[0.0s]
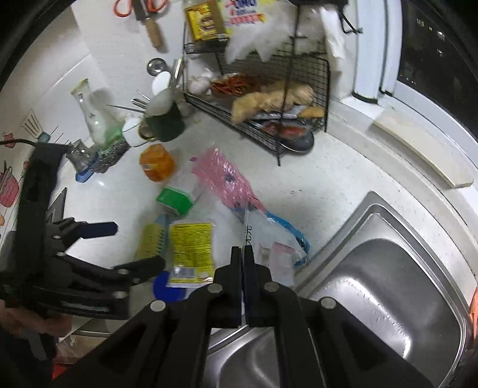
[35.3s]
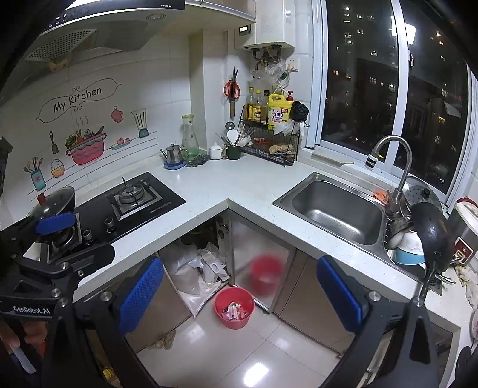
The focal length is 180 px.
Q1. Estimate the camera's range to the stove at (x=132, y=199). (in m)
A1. 0.636 metres

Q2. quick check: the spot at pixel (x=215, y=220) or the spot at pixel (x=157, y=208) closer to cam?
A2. The spot at pixel (x=157, y=208)

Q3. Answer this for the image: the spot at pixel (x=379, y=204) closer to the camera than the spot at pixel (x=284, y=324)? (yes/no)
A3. Yes

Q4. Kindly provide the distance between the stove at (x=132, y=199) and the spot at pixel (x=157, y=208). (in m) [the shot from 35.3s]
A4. 0.128 metres

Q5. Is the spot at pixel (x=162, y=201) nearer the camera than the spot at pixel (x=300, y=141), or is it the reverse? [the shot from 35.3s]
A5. The spot at pixel (x=162, y=201)

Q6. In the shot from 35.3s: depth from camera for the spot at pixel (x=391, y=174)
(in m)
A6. 0.717 metres

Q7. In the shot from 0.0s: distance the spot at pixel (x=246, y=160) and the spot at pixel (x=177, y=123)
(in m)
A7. 0.211 metres

